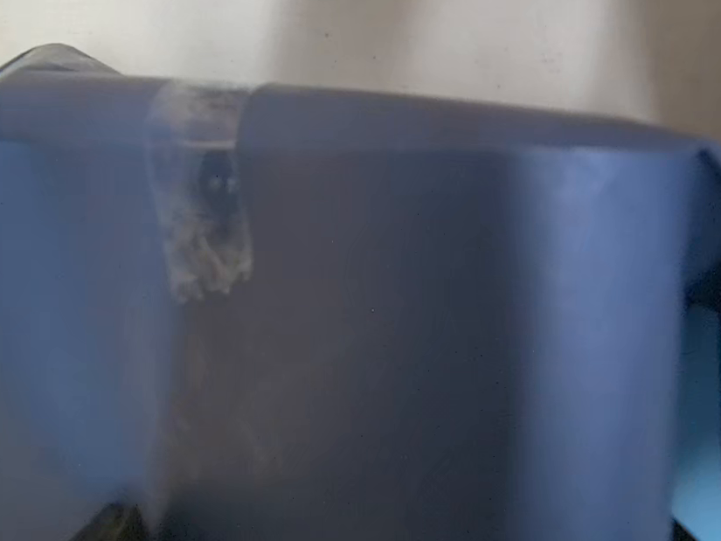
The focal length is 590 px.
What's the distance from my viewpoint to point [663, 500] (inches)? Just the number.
2.7
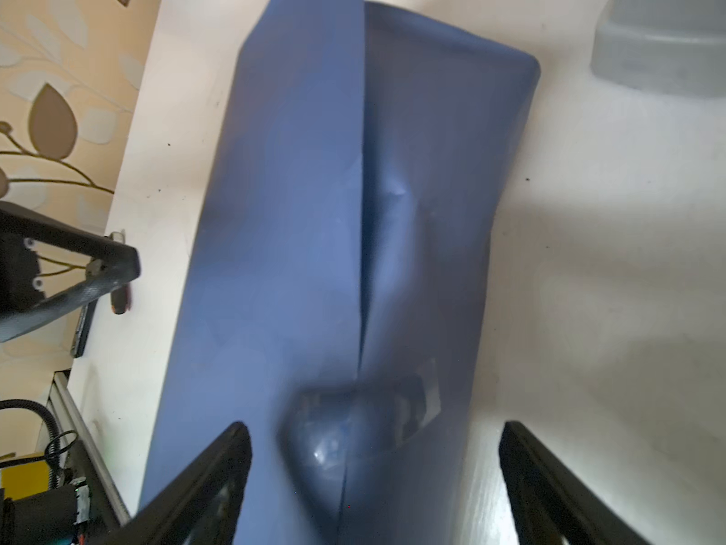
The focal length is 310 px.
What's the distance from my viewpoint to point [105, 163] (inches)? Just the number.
23.3
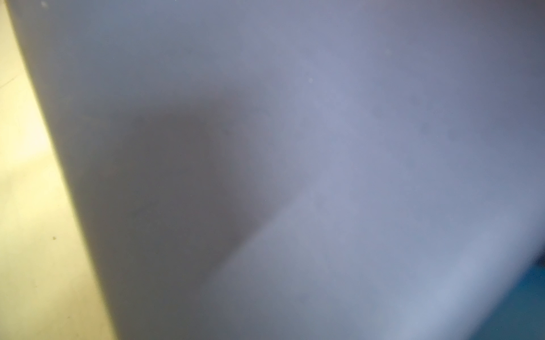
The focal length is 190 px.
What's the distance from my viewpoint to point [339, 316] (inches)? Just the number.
2.5
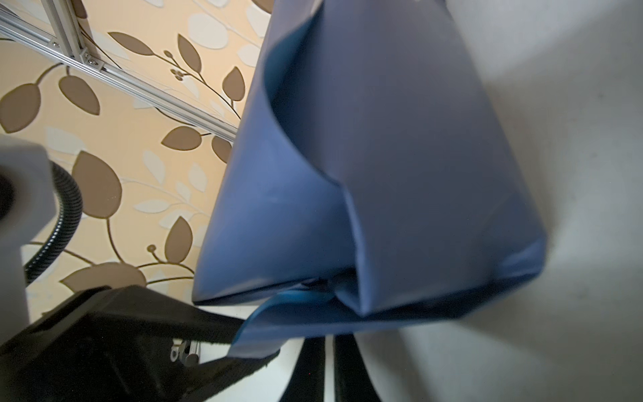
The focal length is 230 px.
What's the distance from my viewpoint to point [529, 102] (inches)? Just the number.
3.0
